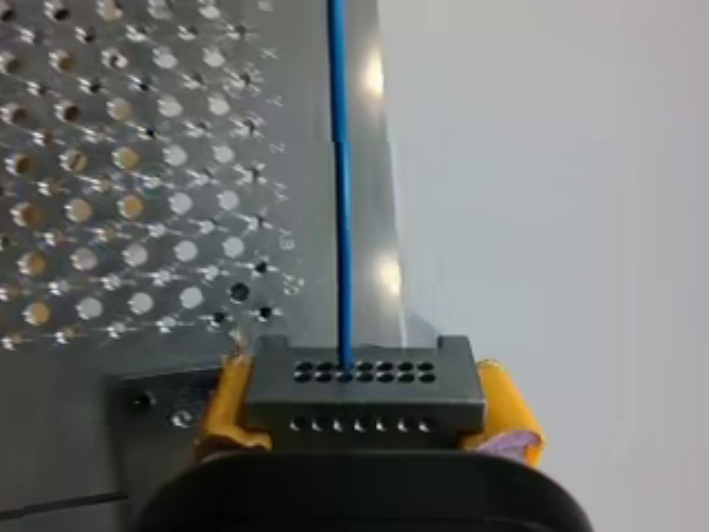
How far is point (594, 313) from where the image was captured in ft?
1.13

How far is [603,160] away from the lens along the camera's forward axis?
337 millimetres

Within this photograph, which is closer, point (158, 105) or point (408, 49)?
point (158, 105)

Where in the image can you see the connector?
(364, 391)

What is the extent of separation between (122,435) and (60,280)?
0.224 ft

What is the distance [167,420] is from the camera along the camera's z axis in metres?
0.28

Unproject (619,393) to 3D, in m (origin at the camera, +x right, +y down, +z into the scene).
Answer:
(0.140, 0.067, 0.352)

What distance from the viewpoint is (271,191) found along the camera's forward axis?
0.29m

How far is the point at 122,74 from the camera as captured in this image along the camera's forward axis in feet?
0.90

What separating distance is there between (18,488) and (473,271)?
0.22 metres

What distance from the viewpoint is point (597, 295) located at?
1.130 feet

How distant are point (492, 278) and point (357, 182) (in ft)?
0.28

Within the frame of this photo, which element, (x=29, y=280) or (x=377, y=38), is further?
(x=377, y=38)

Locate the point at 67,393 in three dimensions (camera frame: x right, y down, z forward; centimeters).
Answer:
(-11.7, 5.2, 27.2)

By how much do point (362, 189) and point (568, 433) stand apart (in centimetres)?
17.0

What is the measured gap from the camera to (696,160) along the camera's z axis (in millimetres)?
350

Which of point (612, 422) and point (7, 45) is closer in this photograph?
point (7, 45)

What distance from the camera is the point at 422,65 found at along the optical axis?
309 millimetres
